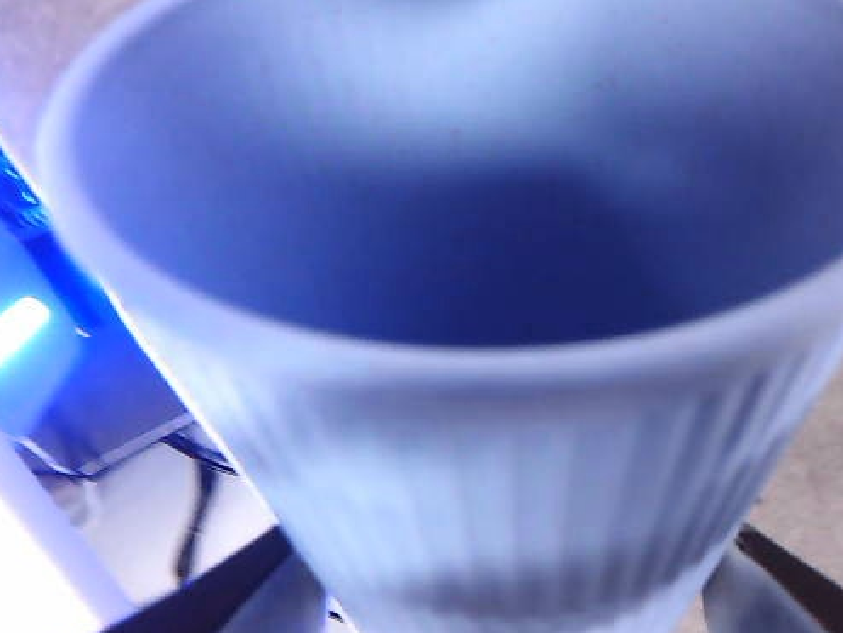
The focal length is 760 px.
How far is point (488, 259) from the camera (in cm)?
12.3
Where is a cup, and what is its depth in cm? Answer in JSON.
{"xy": [502, 259], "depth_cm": 12.4}
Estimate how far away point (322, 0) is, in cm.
9.3
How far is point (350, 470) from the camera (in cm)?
6.5
